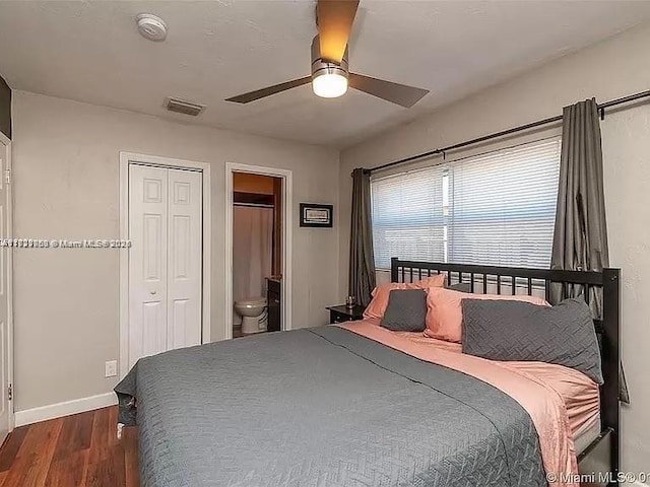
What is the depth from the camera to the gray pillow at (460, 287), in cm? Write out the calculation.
Edges: (447, 287), (471, 287)
Actual size across the view ≈ 17.6 cm
Size in the image = 471 - 447 = 24 px
Focal length ≈ 370 px
Distance from the camera = focal length * actual size / size in the image = 370 * 17.6 / 24 = 271.3 cm
